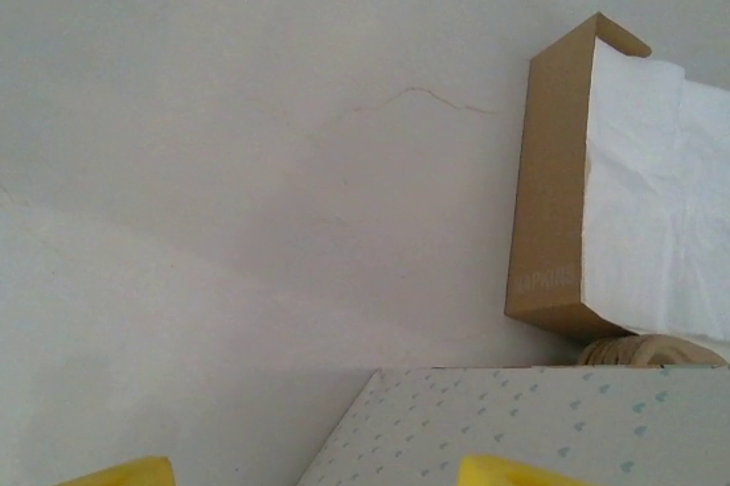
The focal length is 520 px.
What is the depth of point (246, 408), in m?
0.265
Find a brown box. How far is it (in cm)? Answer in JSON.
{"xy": [546, 256], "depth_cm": 32.0}
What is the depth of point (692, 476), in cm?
12.4
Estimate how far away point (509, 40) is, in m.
0.387
